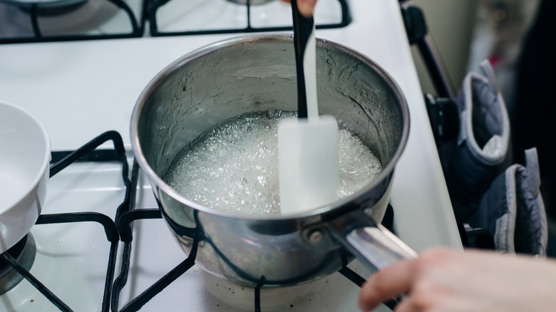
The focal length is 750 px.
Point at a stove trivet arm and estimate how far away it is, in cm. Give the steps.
Location: (92, 147)
Opposite edges: (50, 166), (125, 149)
Apparent size = √((125 − 50)² + (166 − 149)²) = 77 px
Actual size ≈ 5.7 cm
Depth = focal length × actual size / apparent size = 750 × 5.7 / 77 = 55.5 cm
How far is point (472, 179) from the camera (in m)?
0.627
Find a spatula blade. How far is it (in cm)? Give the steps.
Location: (308, 163)
Opposite edges: (304, 211), (311, 118)
Apparent size = √((311 − 304)² + (211 − 118)²) = 93 px
Actual size ≈ 6.0 cm
Depth = focal length × actual size / apparent size = 750 × 6.0 / 93 = 48.4 cm
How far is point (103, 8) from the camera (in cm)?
72.8
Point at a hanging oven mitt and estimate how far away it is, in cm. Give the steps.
Location: (476, 142)
Opposite edges: (462, 221), (489, 63)
Apparent size = √((489 − 462)² + (221 − 63)²) = 160 px
Actual size ≈ 13.8 cm
Depth = focal length × actual size / apparent size = 750 × 13.8 / 160 = 64.7 cm
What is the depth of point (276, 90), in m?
0.578
